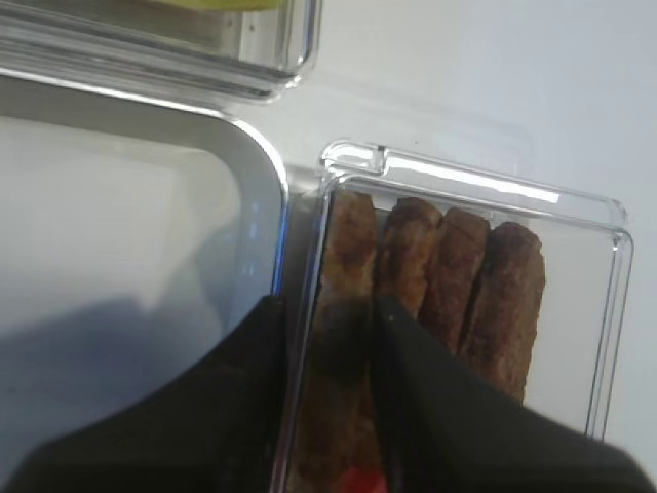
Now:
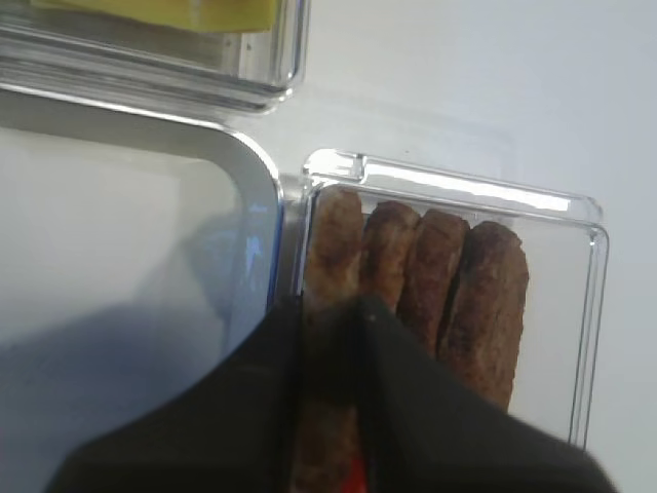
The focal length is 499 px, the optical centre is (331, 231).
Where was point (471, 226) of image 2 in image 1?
[492, 227]
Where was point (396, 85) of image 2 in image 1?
[411, 73]
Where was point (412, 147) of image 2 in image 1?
[426, 140]
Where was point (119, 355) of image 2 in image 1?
[106, 361]
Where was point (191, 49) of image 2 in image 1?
[190, 28]
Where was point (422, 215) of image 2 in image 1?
[444, 213]
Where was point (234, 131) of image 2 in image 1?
[235, 120]
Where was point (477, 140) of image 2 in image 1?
[496, 134]
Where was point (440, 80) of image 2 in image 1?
[458, 69]
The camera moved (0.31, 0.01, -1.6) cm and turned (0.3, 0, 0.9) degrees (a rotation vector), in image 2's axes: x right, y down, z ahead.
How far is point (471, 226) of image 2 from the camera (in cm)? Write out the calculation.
Same point in image 1: (492, 227)
Lens distortion: small
Corrected for the turn = (492, 227) rotated by (-0.3, 0, -0.9) degrees = (492, 227)
Disparity in x = 492 - 471 = 21 px
Pixels from centre = 492 - 331 = 161 px
Depth = (focal length · move right - pixels from centre · move ahead) / disparity = (499 · 0.31 - 161 · (-1.6)) / 21 = (154.69 - (-257.6)) / 21 = 412.29 / 21 = 19.6 cm
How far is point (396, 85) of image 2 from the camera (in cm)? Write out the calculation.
Same point in image 1: (411, 73)
Lens distortion: small
Corrected for the turn = (411, 73) rotated by (-0.3, 0, -0.9) degrees = (408, 75)
Disparity in x = 408 - 396 = 12 px
Pixels from centre = 408 - 331 = 77 px
Depth = (focal length · move right - pixels from centre · move ahead) / disparity = (499 · 0.31 - 77 · (-1.6)) / 12 = (154.69 - (-123.2)) / 12 = 277.89 / 12 = 23.2 cm
